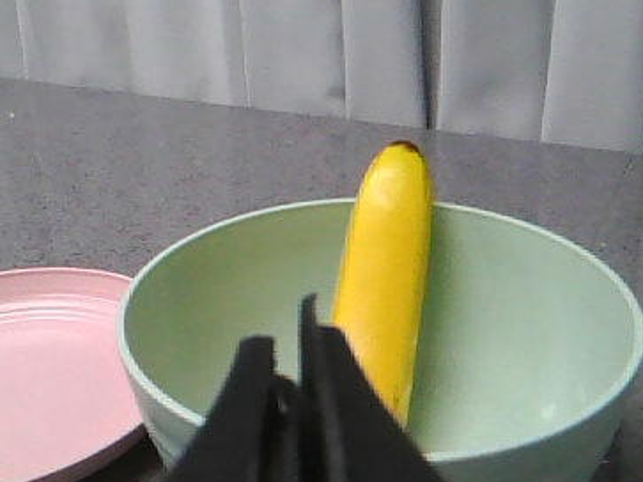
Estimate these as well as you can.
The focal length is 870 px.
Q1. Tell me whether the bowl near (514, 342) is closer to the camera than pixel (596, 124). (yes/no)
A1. yes

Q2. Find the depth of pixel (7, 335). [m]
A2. 0.499 meters

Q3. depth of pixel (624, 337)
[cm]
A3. 33.3 centimeters

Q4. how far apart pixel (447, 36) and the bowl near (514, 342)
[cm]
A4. 45.5 centimeters

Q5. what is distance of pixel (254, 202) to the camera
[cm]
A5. 69.2 centimeters

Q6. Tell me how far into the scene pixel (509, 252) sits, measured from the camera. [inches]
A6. 16.3 inches

